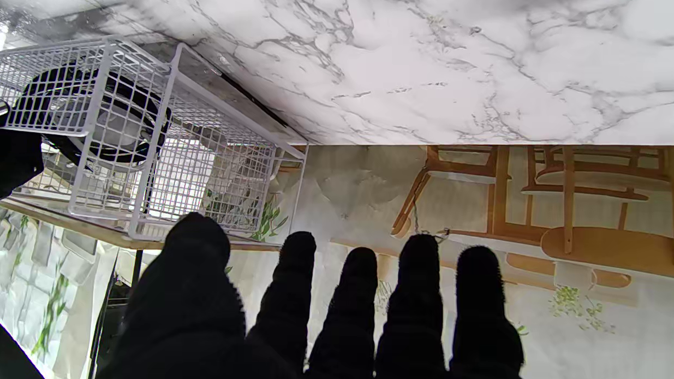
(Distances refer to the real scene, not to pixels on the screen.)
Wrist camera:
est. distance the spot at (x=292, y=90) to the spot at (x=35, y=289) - 223.3 cm
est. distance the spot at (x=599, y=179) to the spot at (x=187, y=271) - 59.8 cm
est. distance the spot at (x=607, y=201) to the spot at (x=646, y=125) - 26.1 cm
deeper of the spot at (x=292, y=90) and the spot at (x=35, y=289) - the spot at (x=35, y=289)
